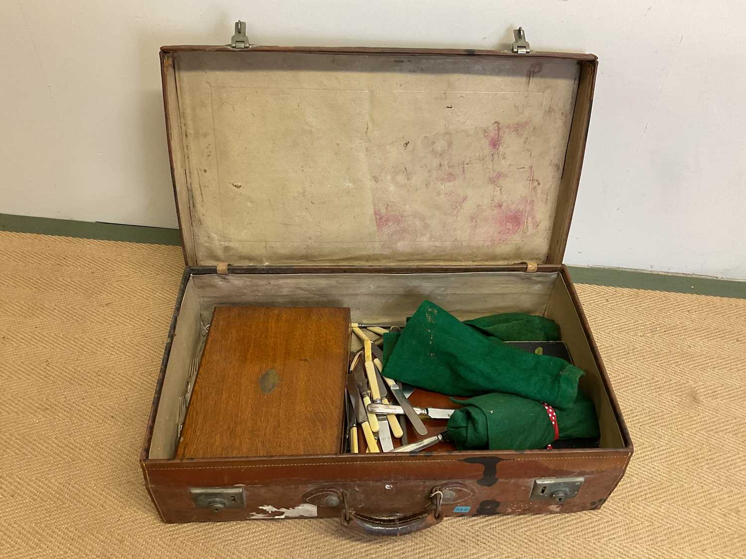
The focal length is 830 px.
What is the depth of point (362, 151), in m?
1.218
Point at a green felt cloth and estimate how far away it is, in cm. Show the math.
Position in the image: (471, 361)
Opposite edges: (383, 339), (576, 387)
Span in pixels = √((576 − 383)² + (387 − 339)²) = 199 px
Physical span ≈ 29.1 cm
Depth = focal length × physical span / span in pixels = 830 × 29.1 / 199 = 121.4 cm
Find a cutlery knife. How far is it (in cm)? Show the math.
Position in the image: (416, 410)
Opposite edges: (367, 408), (453, 414)
Span in pixels = √((453 − 367)² + (414 − 408)²) = 86 px
Physical span ≈ 12.3 cm
Depth = focal length × physical span / span in pixels = 830 × 12.3 / 86 = 118.7 cm
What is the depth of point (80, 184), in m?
1.449
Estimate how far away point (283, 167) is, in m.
1.224
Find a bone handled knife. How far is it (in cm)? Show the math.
Position in the image: (377, 399)
Opposite edges: (365, 340), (388, 451)
Span in pixels = √((388 − 365)² + (451 − 340)²) = 113 px
Physical span ≈ 16.3 cm
Depth = focal length × physical span / span in pixels = 830 × 16.3 / 113 = 119.7 cm
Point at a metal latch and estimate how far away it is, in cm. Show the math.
Position in the image: (218, 498)
Opposite edges: (192, 496), (244, 500)
Span in pixels = √((244 − 192)² + (500 − 496)²) = 52 px
Physical span ≈ 6.8 cm
Depth = focal length × physical span / span in pixels = 830 × 6.8 / 52 = 108.5 cm
